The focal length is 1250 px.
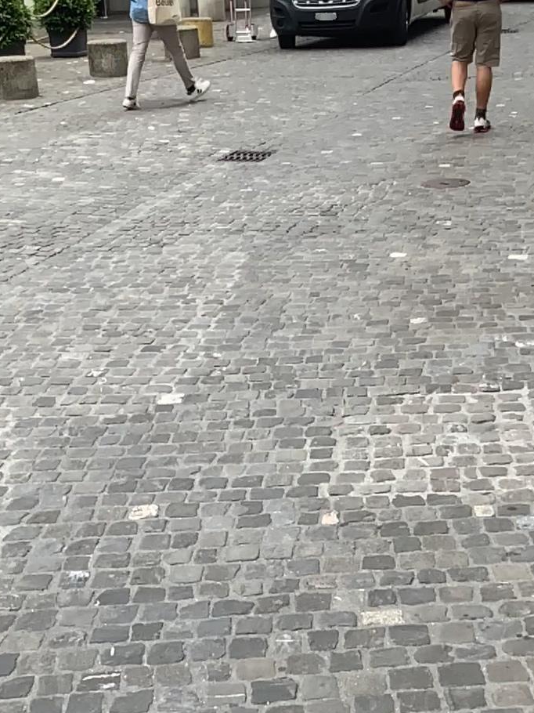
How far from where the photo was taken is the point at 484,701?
2.68 metres

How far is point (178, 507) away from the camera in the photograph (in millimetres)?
3787

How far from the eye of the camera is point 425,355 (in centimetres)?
490

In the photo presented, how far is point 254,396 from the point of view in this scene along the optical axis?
15.2 ft

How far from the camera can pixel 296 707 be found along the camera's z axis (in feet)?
8.91

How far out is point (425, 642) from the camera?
293 cm

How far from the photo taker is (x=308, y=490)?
3.83 m

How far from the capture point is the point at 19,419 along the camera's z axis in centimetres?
462

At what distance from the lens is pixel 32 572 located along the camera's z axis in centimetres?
346
